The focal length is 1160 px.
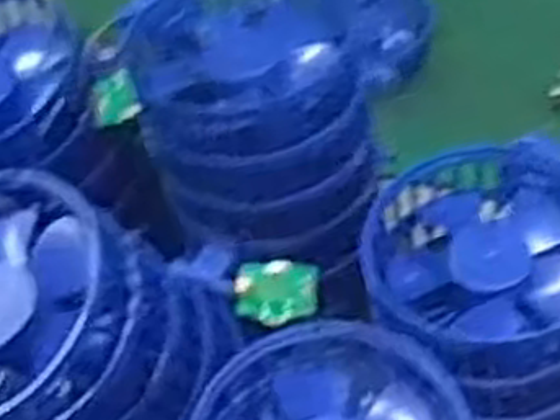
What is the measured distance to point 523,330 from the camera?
0.399 m

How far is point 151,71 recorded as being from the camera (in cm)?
49.7

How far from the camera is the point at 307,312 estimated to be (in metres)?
0.474

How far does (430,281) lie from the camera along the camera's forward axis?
1.353ft

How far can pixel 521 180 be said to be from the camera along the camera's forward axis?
43.3cm

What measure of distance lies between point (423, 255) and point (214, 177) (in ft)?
0.328

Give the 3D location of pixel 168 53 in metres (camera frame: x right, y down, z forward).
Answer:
(-0.047, -0.067, 0.502)

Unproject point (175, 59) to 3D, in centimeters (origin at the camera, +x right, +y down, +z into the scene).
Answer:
(-4.4, -6.4, 50.3)

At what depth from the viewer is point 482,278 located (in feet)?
1.331

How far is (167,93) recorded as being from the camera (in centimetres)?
48.9

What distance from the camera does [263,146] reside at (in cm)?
48.5

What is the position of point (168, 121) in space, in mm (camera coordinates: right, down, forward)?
(-45, -36, 483)

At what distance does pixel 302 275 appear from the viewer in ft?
1.567
